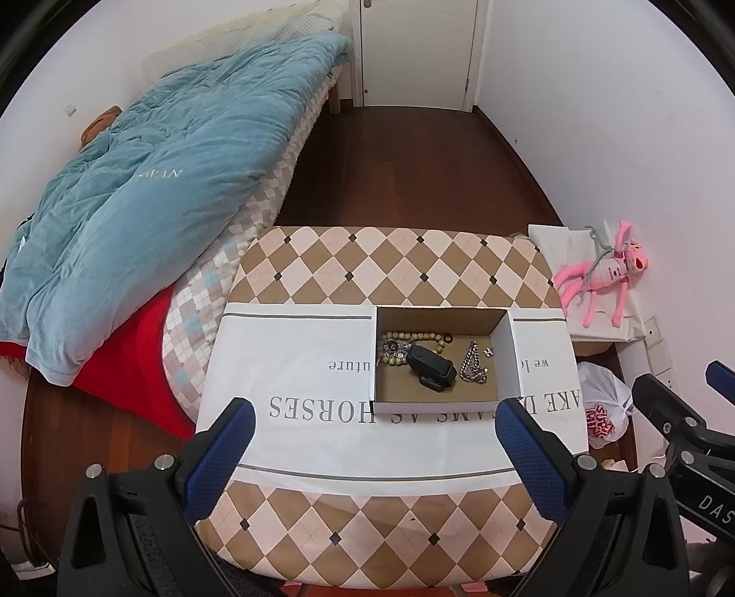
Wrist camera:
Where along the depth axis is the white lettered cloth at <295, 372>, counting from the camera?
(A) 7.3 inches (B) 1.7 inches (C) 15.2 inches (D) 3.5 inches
C
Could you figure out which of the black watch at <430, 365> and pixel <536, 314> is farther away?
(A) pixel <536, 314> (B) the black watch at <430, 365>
A
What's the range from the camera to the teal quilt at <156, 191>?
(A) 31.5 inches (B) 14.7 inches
B
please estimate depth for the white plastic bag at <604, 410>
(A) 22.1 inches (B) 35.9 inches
A
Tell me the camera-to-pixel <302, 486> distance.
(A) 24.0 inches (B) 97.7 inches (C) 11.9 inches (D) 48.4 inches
C
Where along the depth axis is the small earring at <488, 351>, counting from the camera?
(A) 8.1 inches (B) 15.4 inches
B
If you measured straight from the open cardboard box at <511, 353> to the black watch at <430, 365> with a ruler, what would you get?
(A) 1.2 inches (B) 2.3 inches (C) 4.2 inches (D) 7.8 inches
C
